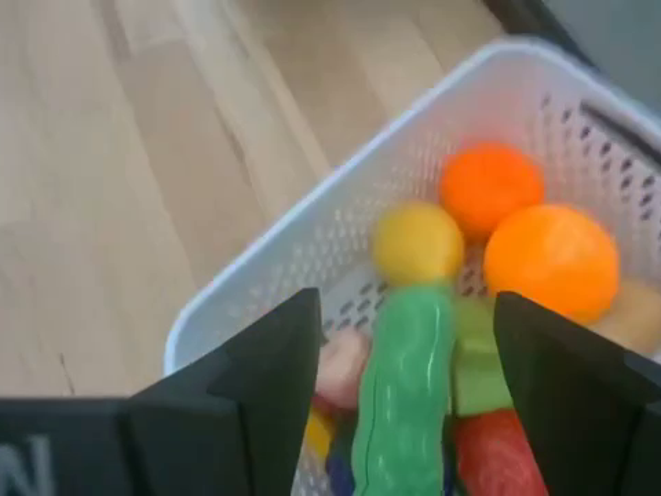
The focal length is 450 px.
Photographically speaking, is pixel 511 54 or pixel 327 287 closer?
pixel 511 54

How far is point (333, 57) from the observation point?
288 millimetres

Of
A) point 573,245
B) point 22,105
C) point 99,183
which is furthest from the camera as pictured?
point 22,105

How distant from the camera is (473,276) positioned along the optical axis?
0.215m

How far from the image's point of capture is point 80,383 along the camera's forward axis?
0.770 feet

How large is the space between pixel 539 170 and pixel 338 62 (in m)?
0.146

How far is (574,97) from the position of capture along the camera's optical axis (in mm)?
181

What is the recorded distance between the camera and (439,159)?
0.212 meters

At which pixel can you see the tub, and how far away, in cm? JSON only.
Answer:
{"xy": [643, 186], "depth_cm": 18.5}

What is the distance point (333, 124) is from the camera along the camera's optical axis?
27.2 cm

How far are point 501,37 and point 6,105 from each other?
0.318 meters

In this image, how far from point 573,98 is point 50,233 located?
0.278 metres

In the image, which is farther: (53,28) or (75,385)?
(53,28)

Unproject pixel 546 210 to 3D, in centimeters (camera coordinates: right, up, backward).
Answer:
(9.0, 1.6, -17.9)

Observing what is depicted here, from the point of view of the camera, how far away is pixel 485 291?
20.8 cm

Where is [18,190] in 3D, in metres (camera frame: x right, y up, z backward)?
(-0.180, 0.033, -0.272)

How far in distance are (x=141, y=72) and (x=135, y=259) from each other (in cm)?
12.6

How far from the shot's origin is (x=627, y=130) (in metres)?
0.173
